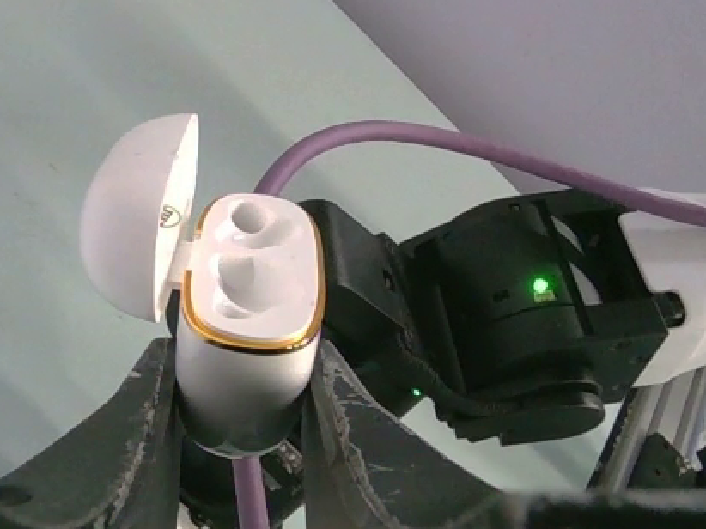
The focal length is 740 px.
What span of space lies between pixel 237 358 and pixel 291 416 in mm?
20

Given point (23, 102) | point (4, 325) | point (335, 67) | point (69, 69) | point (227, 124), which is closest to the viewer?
point (4, 325)

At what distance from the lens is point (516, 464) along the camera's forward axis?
24.49 inches

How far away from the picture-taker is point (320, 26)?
83.0 centimetres

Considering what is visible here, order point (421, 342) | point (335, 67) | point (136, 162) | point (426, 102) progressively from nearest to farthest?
point (136, 162) → point (421, 342) → point (335, 67) → point (426, 102)

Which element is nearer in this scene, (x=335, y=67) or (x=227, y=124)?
(x=227, y=124)

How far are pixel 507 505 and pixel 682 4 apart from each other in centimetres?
83.9

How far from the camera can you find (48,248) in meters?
0.470

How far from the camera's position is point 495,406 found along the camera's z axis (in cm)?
27.2

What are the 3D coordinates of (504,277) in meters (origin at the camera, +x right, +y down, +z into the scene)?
(0.054, 0.005, 0.278)

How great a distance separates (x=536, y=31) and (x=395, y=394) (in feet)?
2.163

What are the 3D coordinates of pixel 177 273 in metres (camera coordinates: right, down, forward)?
(-0.028, 0.001, 0.115)

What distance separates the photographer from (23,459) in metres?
0.388

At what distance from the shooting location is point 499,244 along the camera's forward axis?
28.4 centimetres

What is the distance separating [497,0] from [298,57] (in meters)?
0.246

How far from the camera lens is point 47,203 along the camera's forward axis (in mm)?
489

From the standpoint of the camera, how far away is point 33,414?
404 mm

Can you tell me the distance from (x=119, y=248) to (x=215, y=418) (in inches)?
1.29

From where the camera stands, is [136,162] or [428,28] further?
[428,28]

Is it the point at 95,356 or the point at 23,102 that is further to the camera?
the point at 23,102

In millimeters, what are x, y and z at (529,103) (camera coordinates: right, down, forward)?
(200, -185, 883)

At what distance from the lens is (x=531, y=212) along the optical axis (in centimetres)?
29.0

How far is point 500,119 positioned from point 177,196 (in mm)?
832
